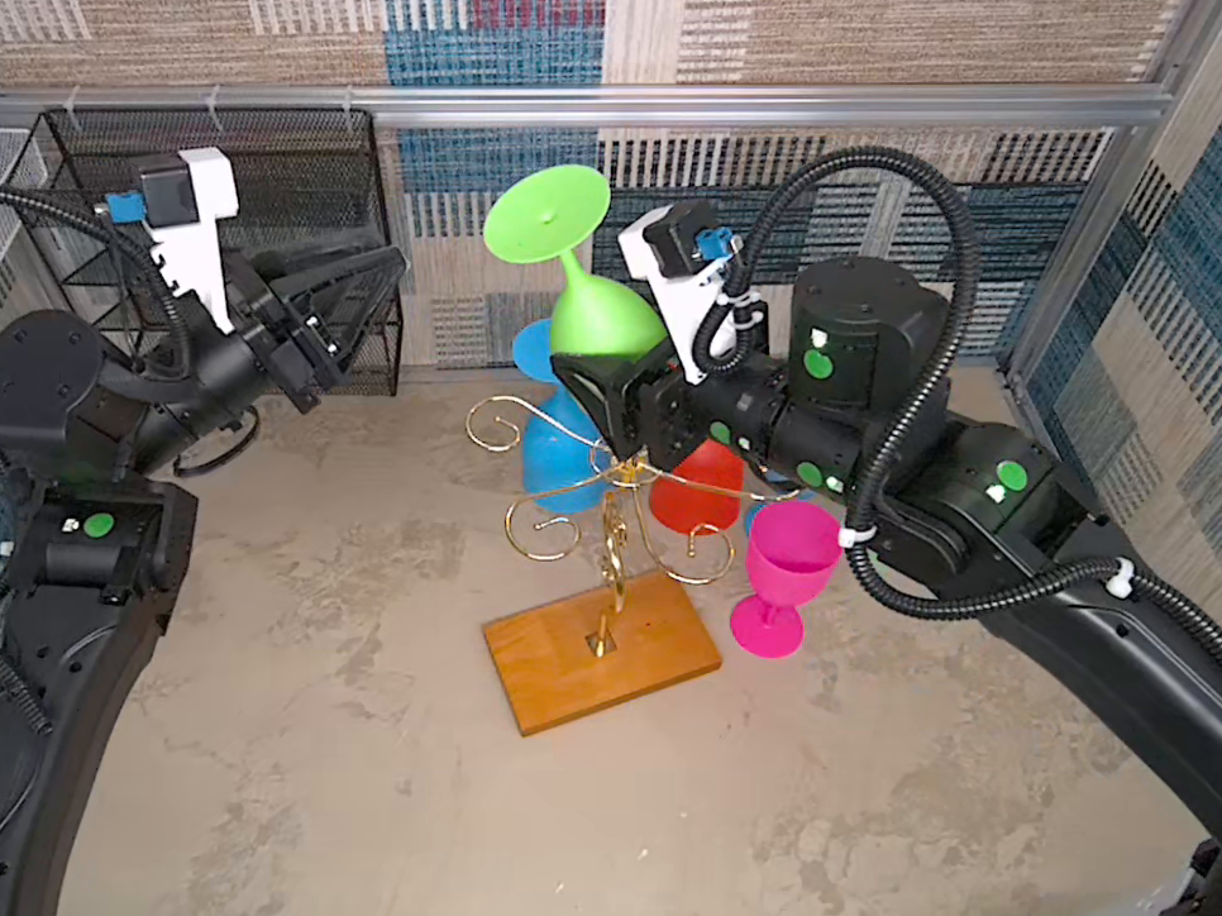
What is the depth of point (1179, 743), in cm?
42.5
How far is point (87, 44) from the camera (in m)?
0.92
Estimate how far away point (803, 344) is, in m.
0.46
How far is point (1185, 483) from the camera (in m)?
0.97
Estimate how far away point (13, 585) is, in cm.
49.1
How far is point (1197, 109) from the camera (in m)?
0.93
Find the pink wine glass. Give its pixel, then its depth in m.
(765, 626), 0.985 m
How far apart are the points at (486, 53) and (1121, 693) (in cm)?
77.7
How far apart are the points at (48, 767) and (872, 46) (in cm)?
92.6
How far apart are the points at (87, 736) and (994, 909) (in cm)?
75.9
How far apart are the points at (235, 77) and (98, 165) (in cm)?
19.7
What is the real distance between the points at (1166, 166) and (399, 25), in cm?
79.0
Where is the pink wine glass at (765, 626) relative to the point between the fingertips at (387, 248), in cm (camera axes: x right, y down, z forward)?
32.9, 29.5, 41.2
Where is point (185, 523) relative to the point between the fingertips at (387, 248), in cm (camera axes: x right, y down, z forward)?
-10.8, 16.2, -3.5
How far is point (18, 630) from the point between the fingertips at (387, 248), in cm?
28.8
